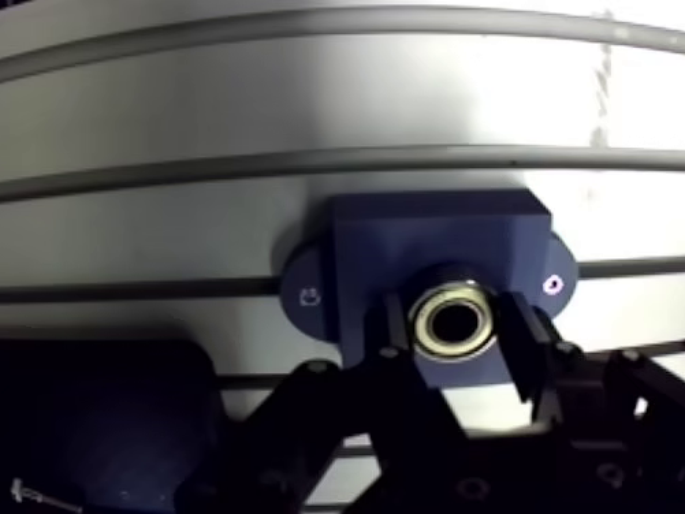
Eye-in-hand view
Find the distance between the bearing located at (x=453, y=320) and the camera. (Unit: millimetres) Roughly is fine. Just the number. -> 179
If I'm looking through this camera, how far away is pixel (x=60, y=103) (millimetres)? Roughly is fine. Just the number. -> 171
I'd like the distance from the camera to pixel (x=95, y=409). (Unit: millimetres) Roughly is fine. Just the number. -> 227
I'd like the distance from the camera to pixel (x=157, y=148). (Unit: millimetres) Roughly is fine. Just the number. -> 180
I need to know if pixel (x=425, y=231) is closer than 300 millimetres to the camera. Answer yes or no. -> yes
